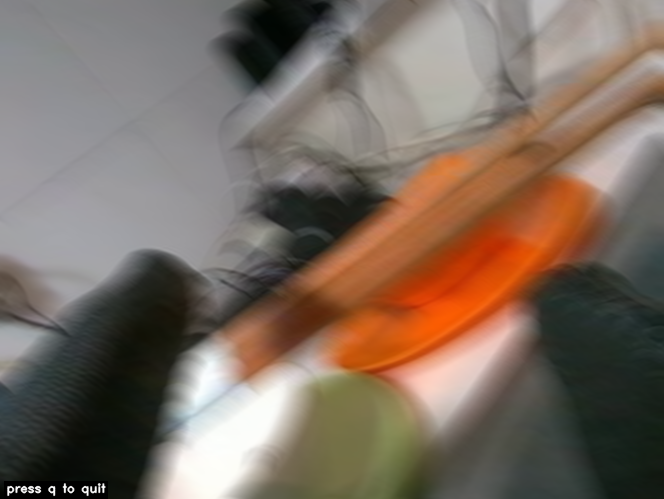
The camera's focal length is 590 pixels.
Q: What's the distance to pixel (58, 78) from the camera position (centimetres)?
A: 84.1
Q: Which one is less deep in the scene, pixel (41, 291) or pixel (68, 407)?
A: pixel (68, 407)
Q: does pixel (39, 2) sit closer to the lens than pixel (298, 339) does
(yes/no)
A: No.
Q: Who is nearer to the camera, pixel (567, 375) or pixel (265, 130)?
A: pixel (567, 375)
